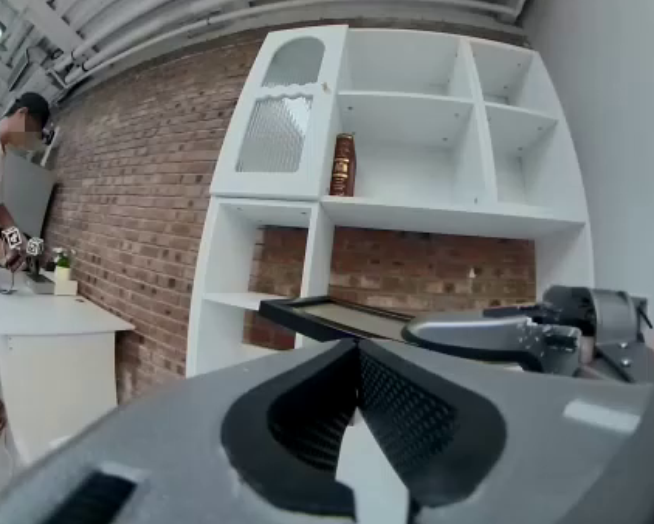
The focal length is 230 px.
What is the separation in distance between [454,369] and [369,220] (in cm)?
57.7

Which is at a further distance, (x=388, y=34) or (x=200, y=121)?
(x=200, y=121)

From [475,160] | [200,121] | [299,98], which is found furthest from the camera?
[200,121]

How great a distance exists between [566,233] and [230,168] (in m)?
0.934

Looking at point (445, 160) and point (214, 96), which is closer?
point (445, 160)

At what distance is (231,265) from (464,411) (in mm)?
692

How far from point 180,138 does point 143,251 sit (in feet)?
1.961

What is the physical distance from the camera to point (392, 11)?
0.843 m

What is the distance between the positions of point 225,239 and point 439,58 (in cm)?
93.6

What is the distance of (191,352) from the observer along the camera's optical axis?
1.809 feet

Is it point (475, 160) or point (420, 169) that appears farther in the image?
point (420, 169)

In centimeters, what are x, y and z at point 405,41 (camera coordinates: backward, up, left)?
(-54.8, 73.6, -24.6)

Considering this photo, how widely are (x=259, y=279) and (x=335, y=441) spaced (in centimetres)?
80.2

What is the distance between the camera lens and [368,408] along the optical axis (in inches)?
4.09

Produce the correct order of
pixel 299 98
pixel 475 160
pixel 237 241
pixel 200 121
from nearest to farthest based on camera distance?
1. pixel 475 160
2. pixel 299 98
3. pixel 237 241
4. pixel 200 121

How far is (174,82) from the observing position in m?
1.131

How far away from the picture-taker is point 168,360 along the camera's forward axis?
36.45 inches

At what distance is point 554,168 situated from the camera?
463 mm

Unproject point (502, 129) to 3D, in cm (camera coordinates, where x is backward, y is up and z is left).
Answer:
(-51.8, 39.2, -52.9)

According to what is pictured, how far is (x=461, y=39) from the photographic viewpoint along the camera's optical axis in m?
0.485

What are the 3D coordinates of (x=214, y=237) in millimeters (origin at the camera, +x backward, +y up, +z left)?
(-581, 56, 290)

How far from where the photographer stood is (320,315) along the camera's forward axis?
188 millimetres

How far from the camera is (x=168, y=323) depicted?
3.076 ft
